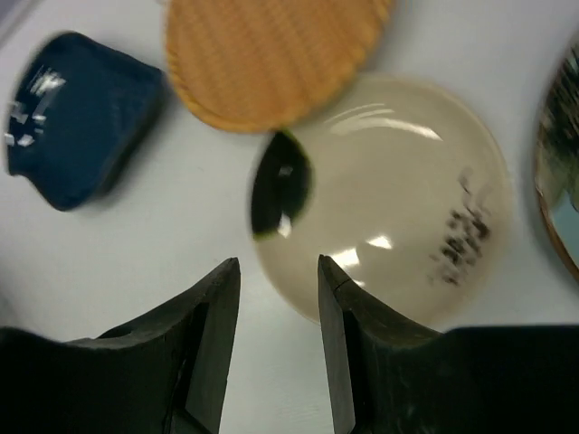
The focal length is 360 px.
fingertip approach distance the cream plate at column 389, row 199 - 6.5cm
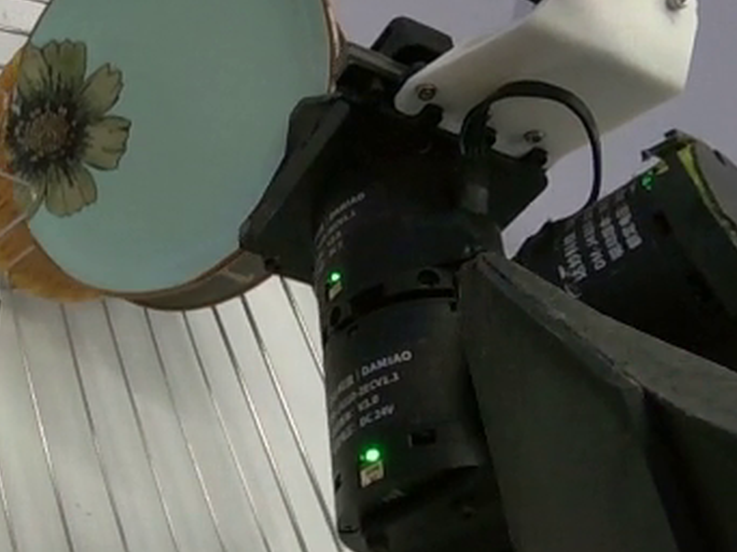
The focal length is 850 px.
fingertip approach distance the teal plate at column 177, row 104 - 20.5cm
